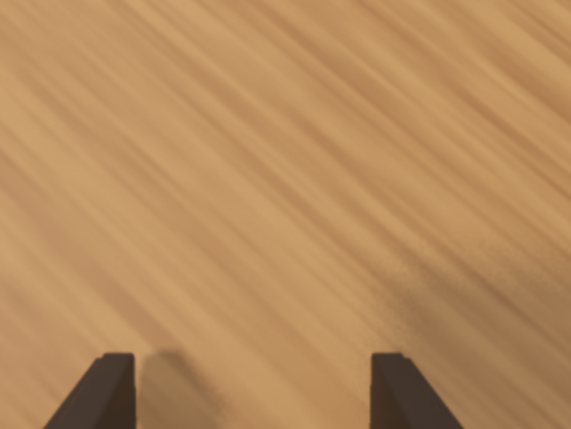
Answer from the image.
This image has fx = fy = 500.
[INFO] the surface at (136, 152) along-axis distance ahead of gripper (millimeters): 36
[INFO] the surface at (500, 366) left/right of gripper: right
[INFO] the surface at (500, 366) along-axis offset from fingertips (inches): 1
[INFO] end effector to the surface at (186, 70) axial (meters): 0.05
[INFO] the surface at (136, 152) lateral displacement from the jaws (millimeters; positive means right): -32
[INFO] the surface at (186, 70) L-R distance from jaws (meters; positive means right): -0.02
